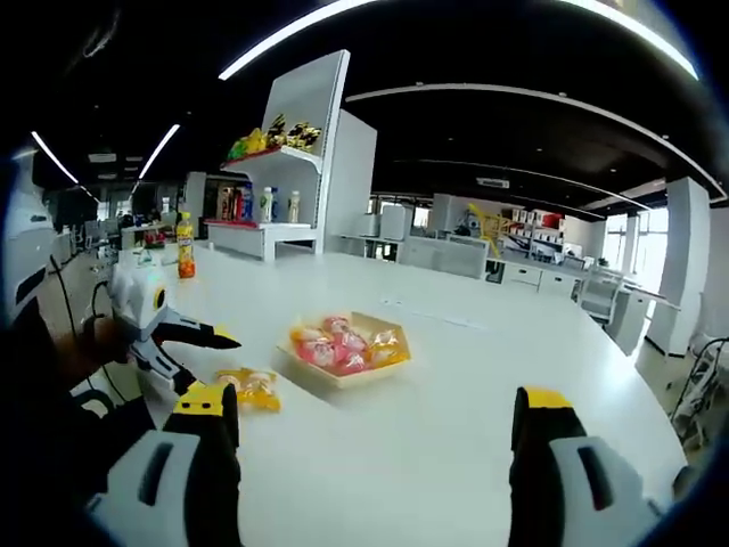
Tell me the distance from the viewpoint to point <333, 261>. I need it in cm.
Somewhere near 116.0 cm.

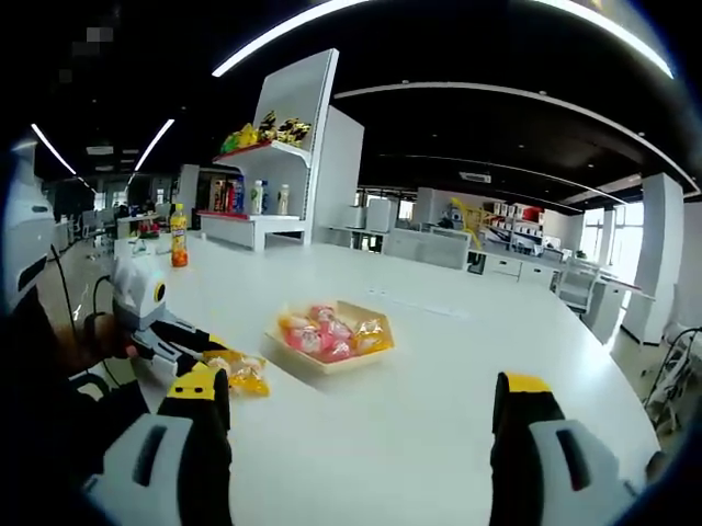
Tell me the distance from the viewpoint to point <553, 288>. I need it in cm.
Somewhere near 181.8 cm.

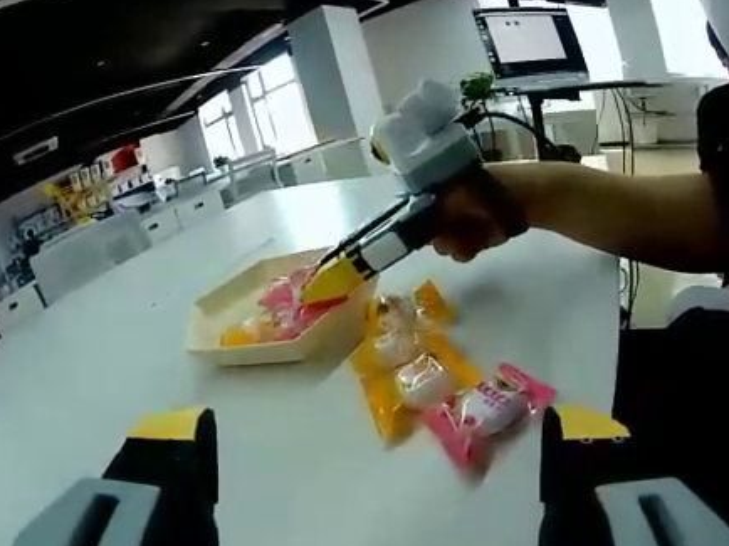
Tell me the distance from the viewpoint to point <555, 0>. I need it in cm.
Somewhere near 65.5 cm.

